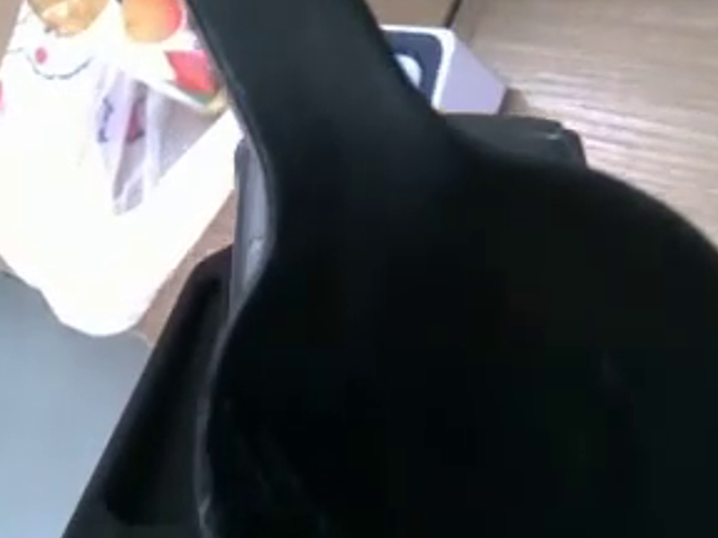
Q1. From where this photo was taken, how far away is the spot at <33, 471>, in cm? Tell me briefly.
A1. The spot at <33, 471> appears at a camera distance of 157.2cm.

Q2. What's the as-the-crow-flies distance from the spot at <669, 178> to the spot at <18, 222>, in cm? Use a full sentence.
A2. The spot at <18, 222> lies at a distance from the spot at <669, 178> of about 37.9cm.

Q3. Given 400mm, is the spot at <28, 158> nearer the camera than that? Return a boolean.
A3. False

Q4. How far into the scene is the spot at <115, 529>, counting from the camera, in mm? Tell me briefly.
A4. The spot at <115, 529> lies at roughly 77mm from the camera.

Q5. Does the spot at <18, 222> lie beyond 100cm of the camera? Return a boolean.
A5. False

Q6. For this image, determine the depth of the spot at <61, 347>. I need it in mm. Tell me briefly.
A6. The spot at <61, 347> appears at a camera distance of 1638mm.

